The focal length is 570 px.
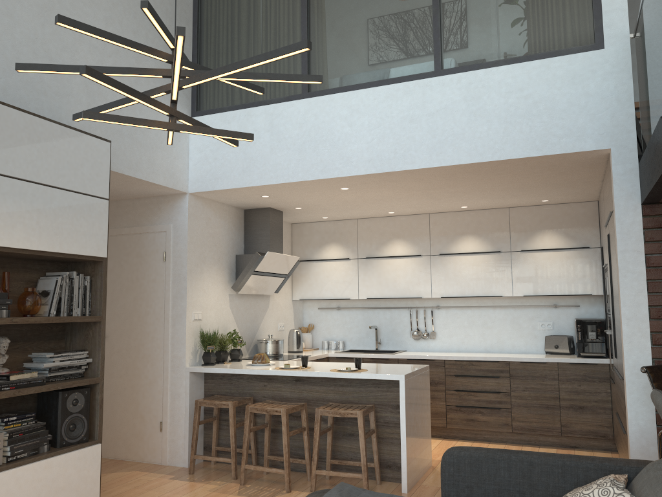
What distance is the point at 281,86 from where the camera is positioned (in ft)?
16.3

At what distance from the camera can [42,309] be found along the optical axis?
3504 mm

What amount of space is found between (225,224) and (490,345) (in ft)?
10.4

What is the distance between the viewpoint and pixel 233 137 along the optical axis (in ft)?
7.07

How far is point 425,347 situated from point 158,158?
3653 mm

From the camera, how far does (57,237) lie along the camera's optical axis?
3.42 m

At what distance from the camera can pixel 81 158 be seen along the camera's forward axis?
362 cm

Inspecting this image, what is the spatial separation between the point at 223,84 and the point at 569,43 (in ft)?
9.54

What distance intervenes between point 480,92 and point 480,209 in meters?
2.16

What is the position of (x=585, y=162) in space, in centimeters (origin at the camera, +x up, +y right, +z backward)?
(63, 188, -425)

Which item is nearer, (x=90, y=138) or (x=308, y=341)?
(x=90, y=138)

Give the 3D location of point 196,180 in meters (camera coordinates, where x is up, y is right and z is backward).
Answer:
(0.61, -1.21, -5.17)

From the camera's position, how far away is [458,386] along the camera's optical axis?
231 inches

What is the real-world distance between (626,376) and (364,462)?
1.86m

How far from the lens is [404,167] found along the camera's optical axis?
4421 mm

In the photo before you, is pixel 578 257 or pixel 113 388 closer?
pixel 113 388

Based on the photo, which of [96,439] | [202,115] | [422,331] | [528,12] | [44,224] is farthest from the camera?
[422,331]

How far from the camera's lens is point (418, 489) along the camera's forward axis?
4269mm

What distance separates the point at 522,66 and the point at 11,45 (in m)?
3.43

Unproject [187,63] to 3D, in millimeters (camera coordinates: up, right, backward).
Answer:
(682, -532, -2119)

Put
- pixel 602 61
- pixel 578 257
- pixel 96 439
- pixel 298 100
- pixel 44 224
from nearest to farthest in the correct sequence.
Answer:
pixel 44 224 < pixel 96 439 < pixel 602 61 < pixel 298 100 < pixel 578 257

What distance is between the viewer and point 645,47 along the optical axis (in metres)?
3.52

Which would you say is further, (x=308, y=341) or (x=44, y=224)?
(x=308, y=341)
